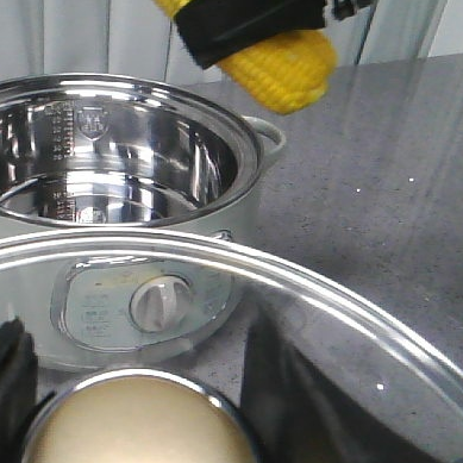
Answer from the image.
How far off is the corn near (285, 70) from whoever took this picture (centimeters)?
30.9 cm
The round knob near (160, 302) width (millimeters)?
37 mm
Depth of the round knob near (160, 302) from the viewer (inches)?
13.1 in
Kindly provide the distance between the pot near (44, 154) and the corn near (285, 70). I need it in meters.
0.255 m
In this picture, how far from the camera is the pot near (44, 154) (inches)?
19.9 in
